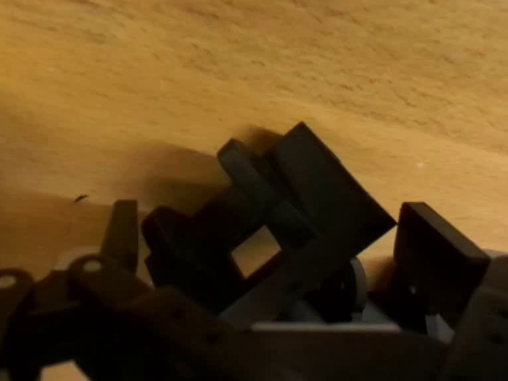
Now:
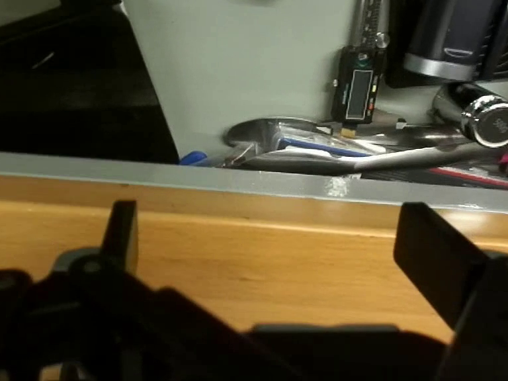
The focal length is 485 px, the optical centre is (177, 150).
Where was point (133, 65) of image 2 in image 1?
out of view
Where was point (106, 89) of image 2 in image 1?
out of view
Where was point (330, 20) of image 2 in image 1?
out of view
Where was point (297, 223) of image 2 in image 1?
out of view
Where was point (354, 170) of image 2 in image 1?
out of view
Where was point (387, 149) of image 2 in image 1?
out of view
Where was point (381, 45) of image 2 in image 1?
out of view
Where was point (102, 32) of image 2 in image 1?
out of view
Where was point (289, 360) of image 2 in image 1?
on the gripper
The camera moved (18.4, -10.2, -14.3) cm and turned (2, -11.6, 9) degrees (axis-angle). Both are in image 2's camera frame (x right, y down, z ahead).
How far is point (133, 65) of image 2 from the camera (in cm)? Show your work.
Same point in image 1: out of view, so can't triangulate
Depth by eye ≈ 36.1 cm
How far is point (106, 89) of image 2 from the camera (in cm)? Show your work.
Same point in image 1: out of view, so can't triangulate
Depth by eye ≈ 36.8 cm
